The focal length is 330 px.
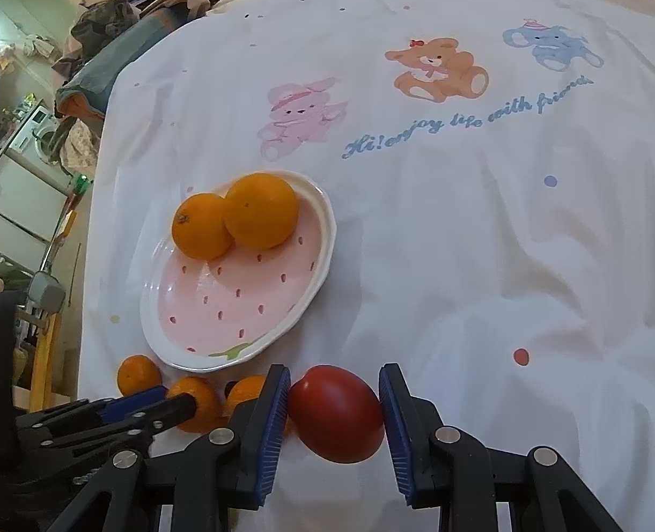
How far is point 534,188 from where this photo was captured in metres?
0.20

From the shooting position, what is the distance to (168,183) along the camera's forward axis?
390 millimetres

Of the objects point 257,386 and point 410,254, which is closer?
point 257,386

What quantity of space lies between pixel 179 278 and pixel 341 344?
18.8 centimetres

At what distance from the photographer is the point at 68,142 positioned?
0.67 meters

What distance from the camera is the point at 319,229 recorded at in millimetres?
258

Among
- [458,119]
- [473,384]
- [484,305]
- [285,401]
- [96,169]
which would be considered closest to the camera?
[285,401]

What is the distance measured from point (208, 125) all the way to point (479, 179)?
1.200 feet

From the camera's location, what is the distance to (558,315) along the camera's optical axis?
0.16 metres

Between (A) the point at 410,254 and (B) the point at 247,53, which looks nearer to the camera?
(A) the point at 410,254

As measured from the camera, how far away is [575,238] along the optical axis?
0.578ft

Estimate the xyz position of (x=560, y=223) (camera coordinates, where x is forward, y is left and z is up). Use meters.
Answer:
(0.185, -0.159, 0.032)

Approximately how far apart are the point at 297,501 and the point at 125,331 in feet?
0.79

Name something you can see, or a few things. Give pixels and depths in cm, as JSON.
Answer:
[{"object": "red fruit", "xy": [337, 414], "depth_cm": 10.0}]

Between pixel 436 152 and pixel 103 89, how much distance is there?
581mm

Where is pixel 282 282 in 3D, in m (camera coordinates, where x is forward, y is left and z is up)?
(0.266, 0.036, -0.013)

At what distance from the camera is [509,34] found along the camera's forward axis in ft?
0.95

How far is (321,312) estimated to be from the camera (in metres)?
0.23
